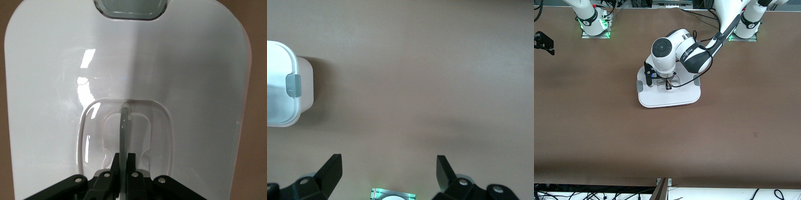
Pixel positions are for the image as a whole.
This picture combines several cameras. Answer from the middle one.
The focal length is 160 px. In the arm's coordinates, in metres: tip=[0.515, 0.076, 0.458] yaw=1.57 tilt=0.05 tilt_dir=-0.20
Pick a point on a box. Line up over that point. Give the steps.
Box: pixel (283, 83)
Spot straight below the gripper: (398, 96)
Gap right in the picture ≈ -0.316 m
Gap up in the picture ≈ 0.063 m
Picture right, in the arm's axes = (cos(yaw), sin(yaw)) = (cos(1.57), sin(1.57)) = (0.001, 1.000)
Picture up, in the arm's axes = (-sin(yaw), cos(yaw)) = (-1.000, 0.001)
Move = gap right × picture right + gap up × picture up = -0.316 × (0.001, 1.000) + 0.063 × (-1.000, 0.001) = (-0.063, -0.316) m
Target = tip + move = (0.515, 0.076) + (-0.063, -0.316) = (0.452, -0.240) m
Distance to move = √((-0.063)² + (-0.316)²) = 0.322 m
Lined up before the move (within 0.02 m)? 0.322 ≥ 0.02, so no
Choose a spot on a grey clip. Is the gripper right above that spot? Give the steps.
Grey clip: pixel (293, 85)
Spot straight below the gripper: (398, 96)
Gap right in the picture ≈ -0.291 m
Gap up in the picture ≈ 0.057 m
Picture right, in the arm's axes = (cos(yaw), sin(yaw)) = (cos(1.57), sin(1.57)) = (0.001, 1.000)
Picture up, in the arm's axes = (-sin(yaw), cos(yaw)) = (-1.000, 0.001)
Move = gap right × picture right + gap up × picture up = -0.291 × (0.001, 1.000) + 0.057 × (-1.000, 0.001) = (-0.057, -0.291) m
Target = tip + move = (0.515, 0.076) + (-0.057, -0.291) = (0.458, -0.215) m
Distance to move = √((-0.057)² + (-0.291)²) = 0.297 m
Lined up (within 0.02 m)? 0.297 ≥ 0.02, so no
